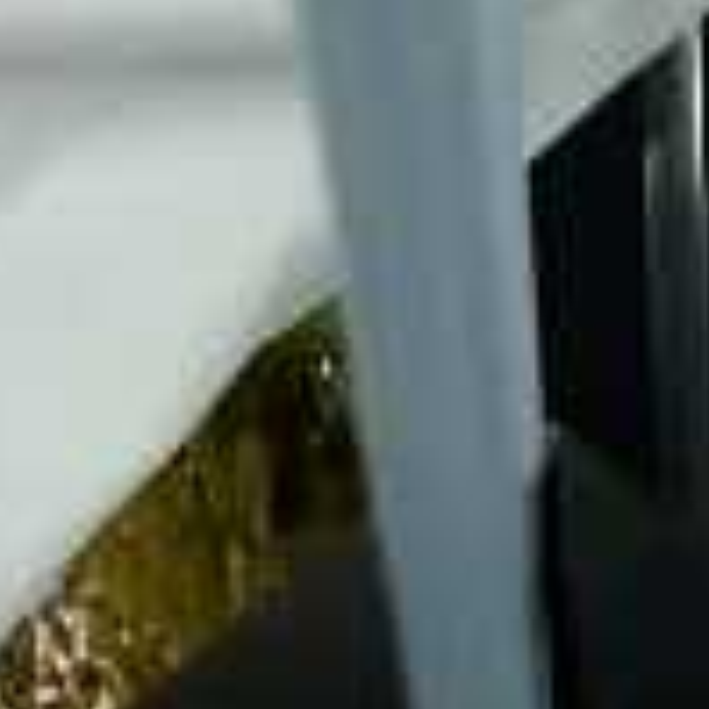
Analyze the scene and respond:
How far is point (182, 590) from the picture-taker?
0.952 ft

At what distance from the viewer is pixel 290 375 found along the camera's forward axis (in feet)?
0.955

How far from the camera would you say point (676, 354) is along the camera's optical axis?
32.9cm

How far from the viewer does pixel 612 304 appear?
0.327 metres

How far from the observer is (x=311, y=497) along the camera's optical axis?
29.1 cm

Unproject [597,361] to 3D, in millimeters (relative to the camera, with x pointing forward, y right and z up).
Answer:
(327, 46, -1)

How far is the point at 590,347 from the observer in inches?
12.85

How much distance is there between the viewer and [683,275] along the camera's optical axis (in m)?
0.328

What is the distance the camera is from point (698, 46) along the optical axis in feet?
1.059

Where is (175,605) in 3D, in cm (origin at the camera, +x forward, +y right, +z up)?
(29.0, -2.9, -4.1)

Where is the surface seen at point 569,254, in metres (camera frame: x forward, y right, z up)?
(0.325, 0.041, 0.019)

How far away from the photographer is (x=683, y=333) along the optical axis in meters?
0.329

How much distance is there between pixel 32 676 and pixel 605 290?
125 mm
